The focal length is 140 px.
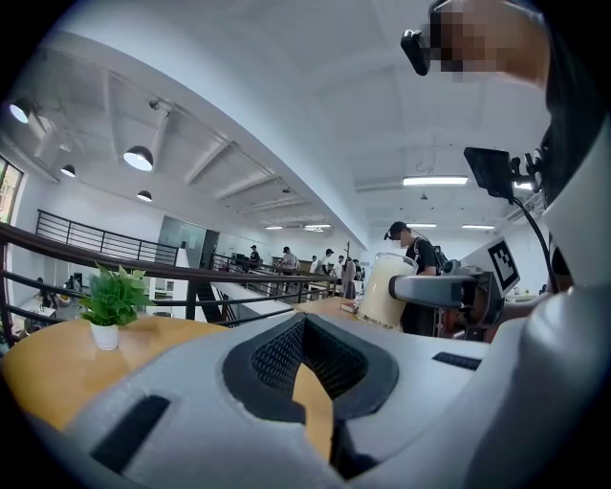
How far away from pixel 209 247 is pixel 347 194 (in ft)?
21.043

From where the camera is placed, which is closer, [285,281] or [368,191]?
[285,281]

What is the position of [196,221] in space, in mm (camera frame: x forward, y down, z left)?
(5108, -946, 4515)

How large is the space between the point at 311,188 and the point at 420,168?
2.486m

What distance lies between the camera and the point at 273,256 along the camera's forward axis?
6.097 m

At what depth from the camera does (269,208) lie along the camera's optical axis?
18.811ft

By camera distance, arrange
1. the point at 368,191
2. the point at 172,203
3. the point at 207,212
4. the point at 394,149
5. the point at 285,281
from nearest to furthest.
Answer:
1. the point at 285,281
2. the point at 394,149
3. the point at 368,191
4. the point at 172,203
5. the point at 207,212

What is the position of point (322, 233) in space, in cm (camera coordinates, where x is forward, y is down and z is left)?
(591.0, -43.5, -70.9)

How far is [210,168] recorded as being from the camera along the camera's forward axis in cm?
381.0

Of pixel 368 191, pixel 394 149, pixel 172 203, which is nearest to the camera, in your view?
pixel 394 149

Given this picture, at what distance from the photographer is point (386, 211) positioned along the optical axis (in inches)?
185.74

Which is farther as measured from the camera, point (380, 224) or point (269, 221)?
point (269, 221)

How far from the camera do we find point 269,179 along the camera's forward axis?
12.906ft

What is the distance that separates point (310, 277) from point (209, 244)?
6.227m

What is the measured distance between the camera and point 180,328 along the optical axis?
483 millimetres

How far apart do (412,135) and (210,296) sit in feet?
24.243

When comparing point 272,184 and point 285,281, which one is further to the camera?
point 272,184

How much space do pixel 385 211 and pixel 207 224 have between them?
283.35 inches

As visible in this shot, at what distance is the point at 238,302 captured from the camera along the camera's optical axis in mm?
1106

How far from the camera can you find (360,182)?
364.1 centimetres

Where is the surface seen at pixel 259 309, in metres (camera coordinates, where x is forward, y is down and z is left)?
(3.506, 1.709, 1.197)

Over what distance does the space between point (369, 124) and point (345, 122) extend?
433 millimetres

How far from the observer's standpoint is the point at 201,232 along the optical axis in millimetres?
5871
